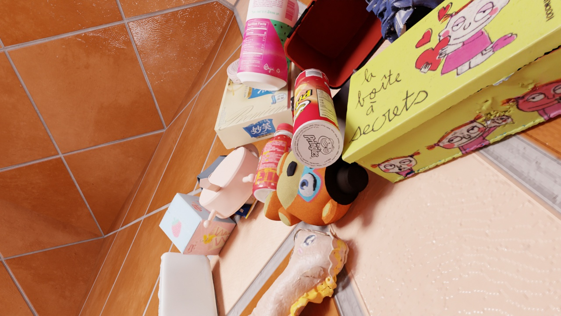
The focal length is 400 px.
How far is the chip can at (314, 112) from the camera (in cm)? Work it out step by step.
Opposite edges: (317, 69), (317, 168)
Physical size across the view ≈ 12.2 cm
Size in the image = 168 − 69 = 99 px
Depth = focal length × physical size ÷ size in the image = 400 × 12.2 ÷ 99 = 49.3 cm
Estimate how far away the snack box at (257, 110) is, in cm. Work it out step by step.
Opposite edges: (292, 62), (226, 148)
Physical size across the view ≈ 21.2 cm
Size in the image = √((292 − 226)² + (148 − 62)²) = 108 px
Depth = focal length × physical size ÷ size in the image = 400 × 21.2 ÷ 108 = 78.5 cm
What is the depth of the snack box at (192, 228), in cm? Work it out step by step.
Opposite edges: (166, 210), (223, 245)
Physical size across the view ≈ 12.9 cm
Size in the image = √((223 − 166)² + (245 − 210)²) = 67 px
Depth = focal length × physical size ÷ size in the image = 400 × 12.9 ÷ 67 = 77.0 cm
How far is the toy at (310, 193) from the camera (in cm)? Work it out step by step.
Opposite edges: (277, 185), (367, 185)
Physical size across the view ≈ 11.2 cm
Size in the image = 367 − 277 = 90 px
Depth = focal length × physical size ÷ size in the image = 400 × 11.2 ÷ 90 = 49.8 cm
